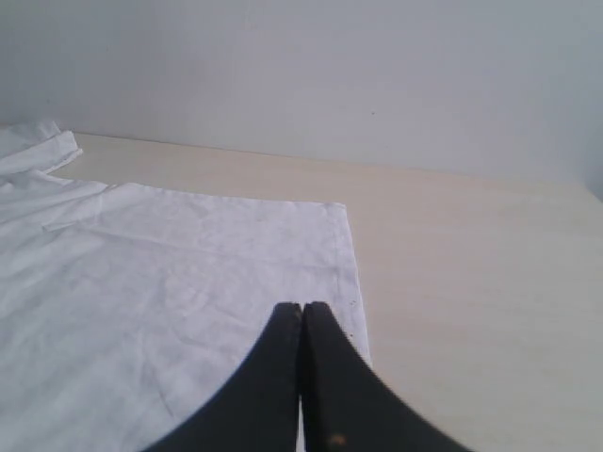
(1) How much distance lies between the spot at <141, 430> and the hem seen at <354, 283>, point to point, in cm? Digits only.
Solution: 22.2
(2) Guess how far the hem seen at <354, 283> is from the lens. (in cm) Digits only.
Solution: 44.2
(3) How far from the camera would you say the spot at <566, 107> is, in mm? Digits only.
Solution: 625
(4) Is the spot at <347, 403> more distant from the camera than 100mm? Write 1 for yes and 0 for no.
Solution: 0
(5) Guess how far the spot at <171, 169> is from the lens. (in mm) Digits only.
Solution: 605
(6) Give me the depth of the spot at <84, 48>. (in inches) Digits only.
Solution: 24.1
